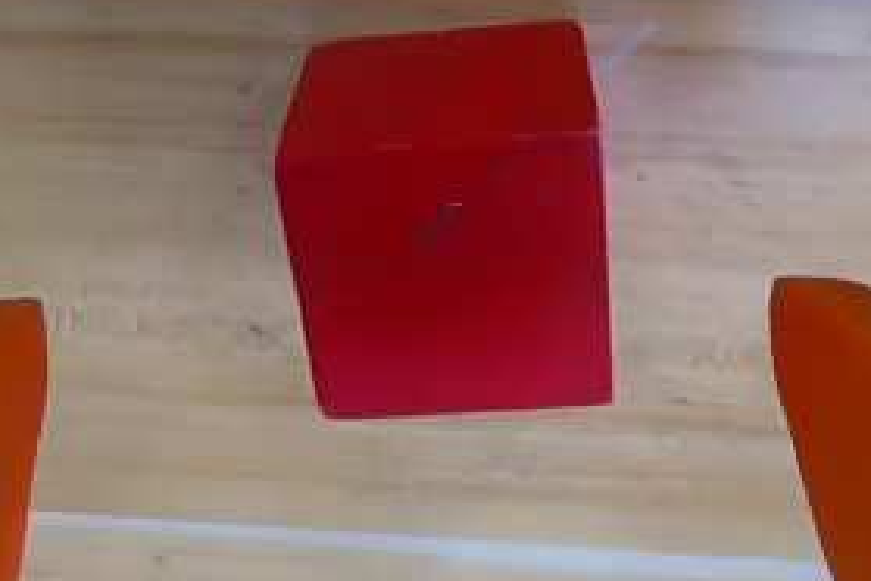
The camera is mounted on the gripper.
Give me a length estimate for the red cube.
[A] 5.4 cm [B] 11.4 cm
A

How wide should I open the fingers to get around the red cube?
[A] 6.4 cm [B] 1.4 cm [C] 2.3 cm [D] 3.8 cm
D

